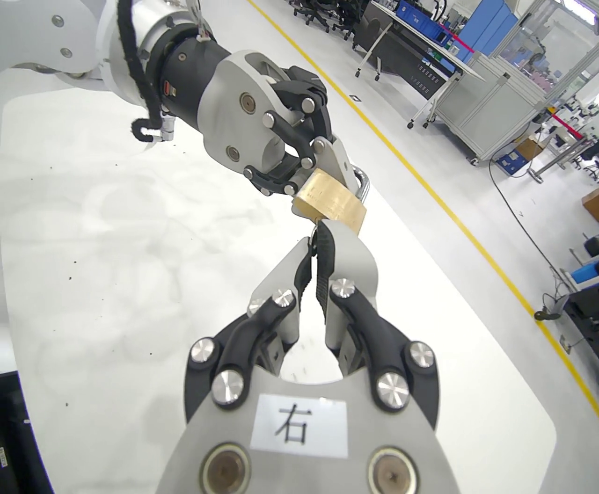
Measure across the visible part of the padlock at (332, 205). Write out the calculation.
True size ≈ 4.6 cm
Edge pixels: (301, 187), (362, 223)
Size in the image = √((362 - 301)² + (223 - 187)²) = 71 px
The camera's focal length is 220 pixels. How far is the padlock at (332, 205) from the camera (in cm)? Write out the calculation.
Distance = focal length · true size / size in the image = 220 · 4.6 / 71 = 14.3 cm
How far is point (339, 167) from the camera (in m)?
0.144
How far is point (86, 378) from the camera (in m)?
0.208
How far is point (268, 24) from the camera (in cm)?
293.0
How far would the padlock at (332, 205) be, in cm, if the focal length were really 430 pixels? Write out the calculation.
Distance = focal length · true size / size in the image = 430 · 4.6 / 71 = 27.9 cm
